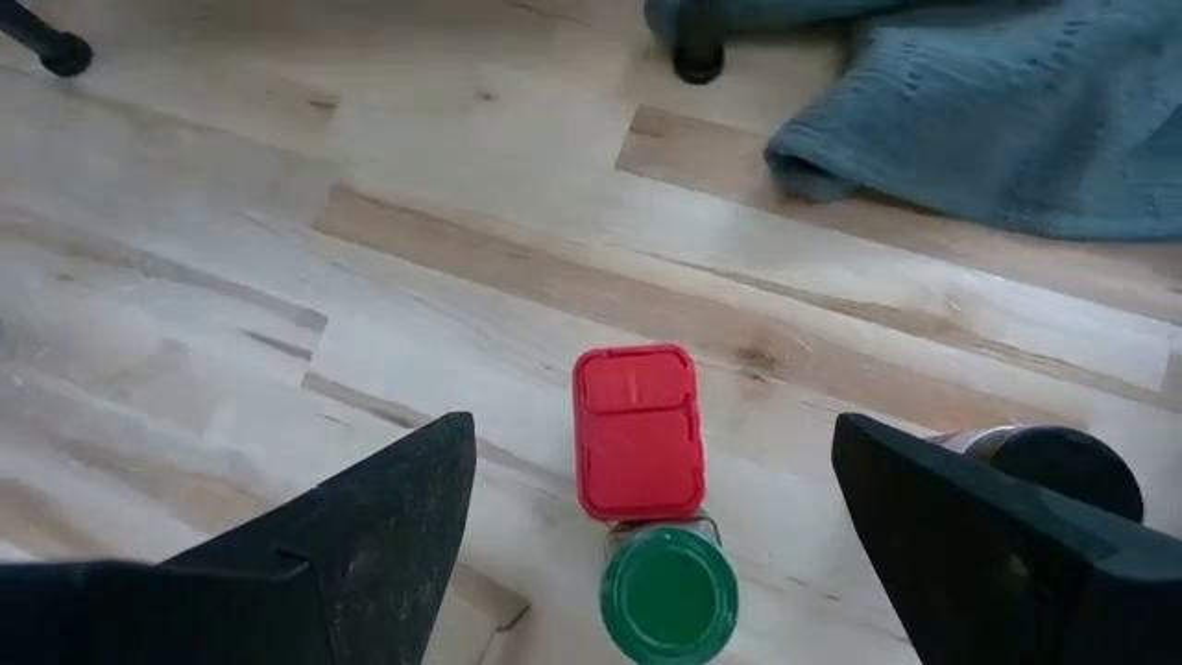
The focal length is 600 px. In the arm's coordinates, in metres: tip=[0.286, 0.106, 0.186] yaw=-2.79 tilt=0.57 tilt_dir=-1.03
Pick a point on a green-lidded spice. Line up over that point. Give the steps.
Green-lidded spice: at (667, 592)
Where the gripper would land: (670, 448)
Error right in the image ≈ -0.001 m
Error up in the image ≈ -0.046 m
Image right, in the arm's axes = (cos(yaw), sin(yaw)) = (cos(-2.79), sin(-2.79)) = (-0.939, -0.344)
Image up, in the arm's axes = (-sin(yaw), cos(yaw)) = (0.344, -0.939)
Move = error right × image right + error up × image up = -0.001 × (-0.939, -0.344) + (-0.046) × (0.344, -0.939) = (-0.015, 0.044) m
Target = tip + move = (0.286, 0.106) + (-0.015, 0.044) = (0.271, 0.150) m
Length of the move = √((-0.015)² + 0.044²) = 0.046 m
Lined up already (within 0.02 m)? 0.046 ≥ 0.02, so no
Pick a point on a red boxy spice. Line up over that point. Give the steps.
Red boxy spice: at (636, 429)
Where the gripper would land: (670, 448)
Error right in the image ≈ -0.012 m
Error up in the image ≈ 0.007 m
Image right, in the arm's axes = (cos(yaw), sin(yaw)) = (cos(-2.79), sin(-2.79)) = (-0.939, -0.344)
Image up, in the arm's axes = (-sin(yaw), cos(yaw)) = (0.344, -0.939)
Move = error right × image right + error up × image up = -0.012 × (-0.939, -0.344) + 0.007 × (0.344, -0.939) = (0.014, -0.002) m
Target = tip + move = (0.286, 0.106) + (0.014, -0.002) = (0.300, 0.104) m
Length of the move = √(0.014² + (-0.002)²) = 0.014 m
Lined up already (within 0.02 m)? 0.014 < 0.02, so yes
